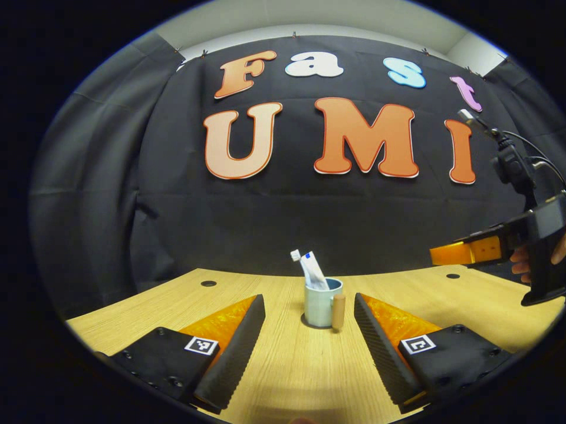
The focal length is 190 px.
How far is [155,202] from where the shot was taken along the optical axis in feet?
1.861

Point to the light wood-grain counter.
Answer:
(286, 371)

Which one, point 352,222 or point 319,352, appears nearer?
point 319,352

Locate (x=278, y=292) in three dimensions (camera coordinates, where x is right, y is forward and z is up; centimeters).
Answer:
(-2.0, 52.3, -28.0)

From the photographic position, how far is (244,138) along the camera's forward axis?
64.5cm

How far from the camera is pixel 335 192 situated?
2.050ft

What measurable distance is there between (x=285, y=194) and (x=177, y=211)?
427 mm

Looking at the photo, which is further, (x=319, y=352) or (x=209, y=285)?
(x=209, y=285)

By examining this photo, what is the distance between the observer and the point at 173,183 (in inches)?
24.53

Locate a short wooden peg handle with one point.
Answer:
(339, 312)

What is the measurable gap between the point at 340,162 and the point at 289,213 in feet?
0.894

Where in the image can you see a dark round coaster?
[306, 323]

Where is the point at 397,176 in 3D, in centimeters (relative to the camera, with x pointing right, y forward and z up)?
(41.0, 57.7, 14.8)

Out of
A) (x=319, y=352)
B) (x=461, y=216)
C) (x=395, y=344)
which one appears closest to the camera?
(x=395, y=344)

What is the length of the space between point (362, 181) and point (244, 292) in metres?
0.574

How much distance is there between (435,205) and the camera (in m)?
0.564

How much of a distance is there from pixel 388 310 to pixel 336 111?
0.709 metres

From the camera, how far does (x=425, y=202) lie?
1.877ft

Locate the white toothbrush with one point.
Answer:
(299,262)

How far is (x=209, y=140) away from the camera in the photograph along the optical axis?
0.657m

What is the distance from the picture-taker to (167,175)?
599 millimetres
